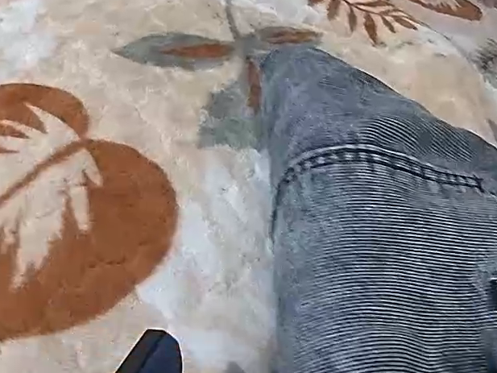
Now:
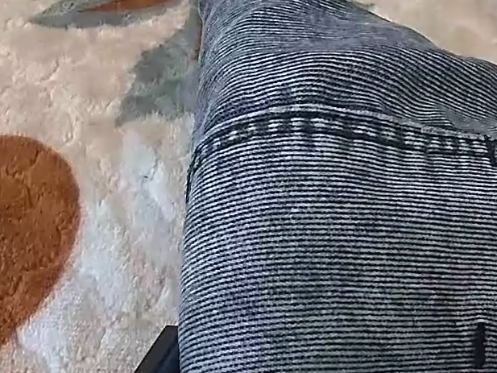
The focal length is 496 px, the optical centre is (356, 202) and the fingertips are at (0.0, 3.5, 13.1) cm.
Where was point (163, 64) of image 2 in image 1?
[227, 106]
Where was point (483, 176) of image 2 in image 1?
[478, 198]
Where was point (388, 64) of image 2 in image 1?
[411, 126]
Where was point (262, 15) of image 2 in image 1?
[326, 82]
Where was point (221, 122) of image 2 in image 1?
[310, 151]
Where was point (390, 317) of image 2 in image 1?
[427, 278]
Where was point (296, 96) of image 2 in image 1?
[361, 139]
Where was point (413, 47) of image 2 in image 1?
[424, 116]
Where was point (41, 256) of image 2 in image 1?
[151, 235]
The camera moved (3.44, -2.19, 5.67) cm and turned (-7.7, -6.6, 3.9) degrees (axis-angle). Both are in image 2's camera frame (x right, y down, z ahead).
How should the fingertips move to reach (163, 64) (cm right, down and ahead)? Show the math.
Same point in image 1: (227, 106)
Lens distortion: too large to triangulate
Estimated depth ≈ 17.5 cm
Right of the camera ≈ -7.4 cm
Down from the camera ≈ -5.3 cm
From the fingertips = (right, down, depth) − fingertips = (-7.4, -5.3, 17.5) − (0.0, 3.5, 13.1) = (-7.4, -8.8, 4.4) cm
Between the fingers? no
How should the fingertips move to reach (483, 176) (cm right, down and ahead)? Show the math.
Same point in image 1: (478, 198)
Lens distortion: small
Corrected for the turn = (478, 198) rotated by (7.7, 6.6, -3.9) degrees = (540, 119)
Shift in x = 540 − 483 = 57 px
Pixels from centre = 540 − 356 = 184 px
Depth = (focal length × move right − pixels from centre × move ahead) / shift = (496 × 3.44 − 184 × 5.67) / 57 = (1706.24 − 1043.28) / 57 = 662.96 / 57 = 11.6 cm
Right of the camera = (x − centre x) × depth / focal length = (483 − 356) × 11.6 / 496 = 3.0 cm
Down from the camera = (y − centre y) × depth / focal length = (176 − 202) × 11.6 / 496 = -0.6 cm
From the fingertips = (right, down, depth) − fingertips = (3.0, -0.6, 11.6) − (0.0, 3.5, 13.1) = (3.0, -4.1, -1.5) cm
Between the fingers? no
